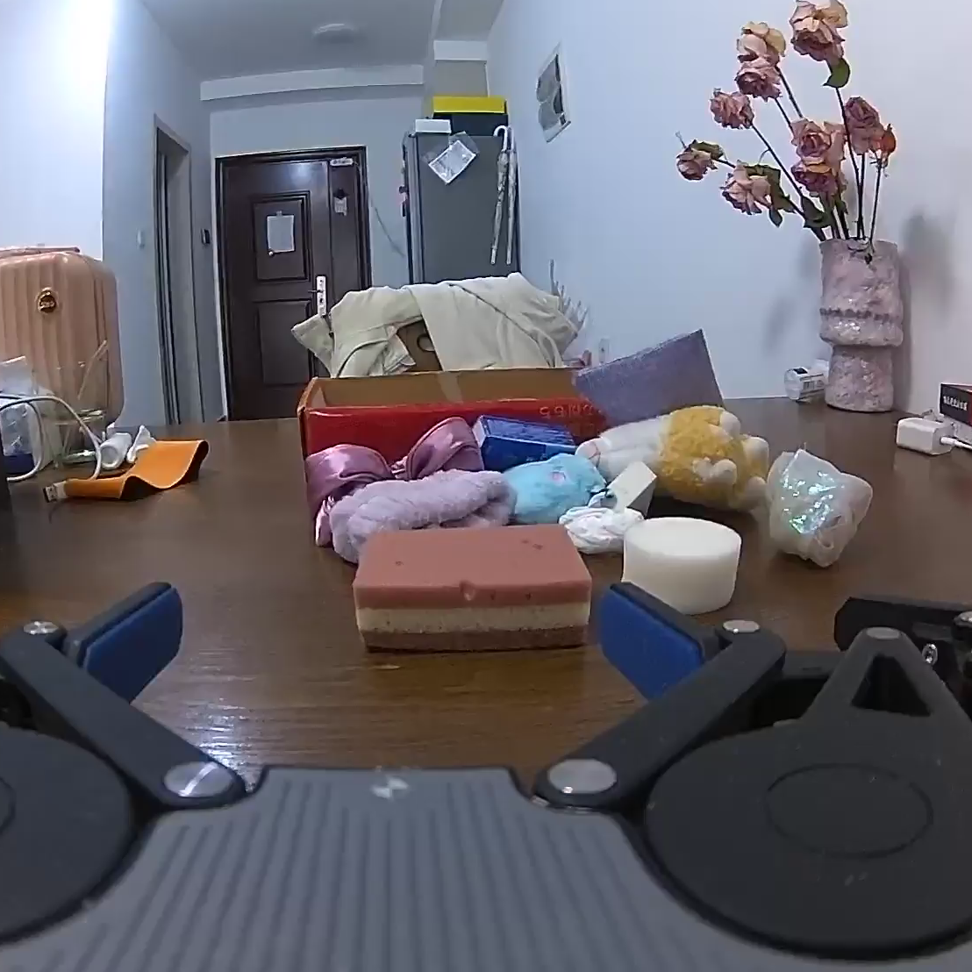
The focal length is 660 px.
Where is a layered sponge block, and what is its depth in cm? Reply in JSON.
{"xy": [471, 587], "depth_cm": 26.1}
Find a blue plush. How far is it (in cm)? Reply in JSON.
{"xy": [549, 487], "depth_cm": 38.6}
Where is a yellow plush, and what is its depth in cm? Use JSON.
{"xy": [702, 456], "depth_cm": 36.7}
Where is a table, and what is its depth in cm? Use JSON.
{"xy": [239, 684], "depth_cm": 24.5}
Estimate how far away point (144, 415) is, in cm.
331.0
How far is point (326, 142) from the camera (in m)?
4.686
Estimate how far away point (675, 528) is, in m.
0.309
